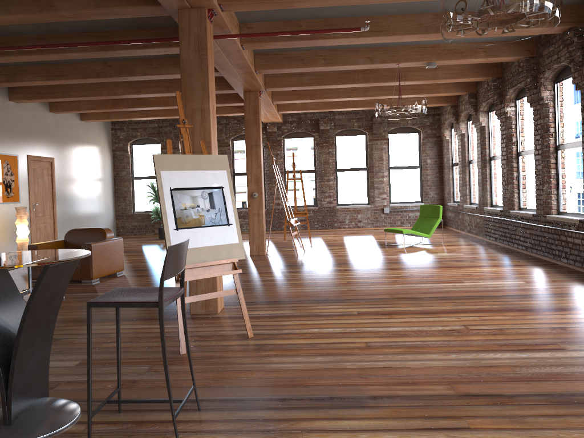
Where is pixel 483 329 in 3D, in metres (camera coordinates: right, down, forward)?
(1.60, 1.12, 4.22)

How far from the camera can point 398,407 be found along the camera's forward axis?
2813 millimetres

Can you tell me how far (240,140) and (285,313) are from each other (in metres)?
10.0

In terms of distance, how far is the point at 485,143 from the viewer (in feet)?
34.7

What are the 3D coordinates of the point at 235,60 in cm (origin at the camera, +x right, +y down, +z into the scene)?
(-79, -192, 715)

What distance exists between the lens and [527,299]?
17.2ft

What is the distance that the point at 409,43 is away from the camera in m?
7.75

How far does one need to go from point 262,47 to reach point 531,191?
5209mm

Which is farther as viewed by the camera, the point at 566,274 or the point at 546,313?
the point at 566,274

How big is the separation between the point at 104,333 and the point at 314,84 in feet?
20.5

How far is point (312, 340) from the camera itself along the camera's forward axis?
4113 mm

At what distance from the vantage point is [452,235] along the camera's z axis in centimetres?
1170

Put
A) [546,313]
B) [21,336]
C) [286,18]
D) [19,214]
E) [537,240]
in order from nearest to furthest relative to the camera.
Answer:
[21,336] < [546,313] < [286,18] < [537,240] < [19,214]

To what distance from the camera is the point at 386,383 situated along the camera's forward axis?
3157mm

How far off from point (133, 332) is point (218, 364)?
1.29 metres

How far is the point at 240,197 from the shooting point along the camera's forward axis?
14.5m

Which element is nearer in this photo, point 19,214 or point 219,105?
point 19,214

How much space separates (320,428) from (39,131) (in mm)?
10177

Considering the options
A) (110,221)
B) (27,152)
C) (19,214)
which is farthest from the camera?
(110,221)

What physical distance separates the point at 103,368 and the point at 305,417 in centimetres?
169

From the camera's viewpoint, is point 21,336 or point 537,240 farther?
point 537,240

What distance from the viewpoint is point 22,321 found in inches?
103

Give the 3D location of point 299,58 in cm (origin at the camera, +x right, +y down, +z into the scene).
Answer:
(12, -216, 794)
